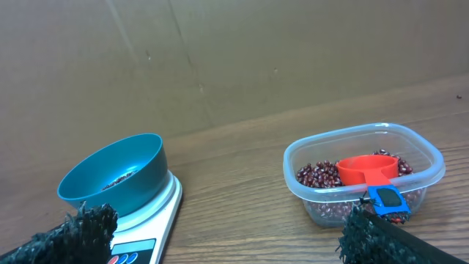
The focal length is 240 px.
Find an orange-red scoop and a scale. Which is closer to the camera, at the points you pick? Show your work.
Orange-red scoop: pixel (377, 172), depth: about 24.2 cm
Scale: pixel (139, 242), depth: about 32.2 cm
Comparison: 24.2 < 32.2
Closer to the camera: orange-red scoop
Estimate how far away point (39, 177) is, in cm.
69.9
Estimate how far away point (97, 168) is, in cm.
42.9
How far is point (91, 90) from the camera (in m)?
0.642
